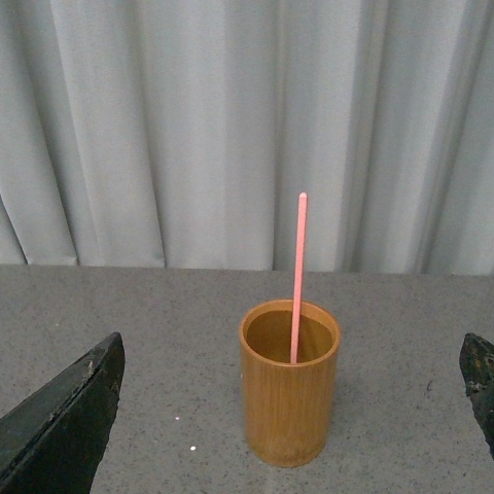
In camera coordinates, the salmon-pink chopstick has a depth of 36 centimeters.
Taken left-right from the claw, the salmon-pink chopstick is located 4 centimeters right.
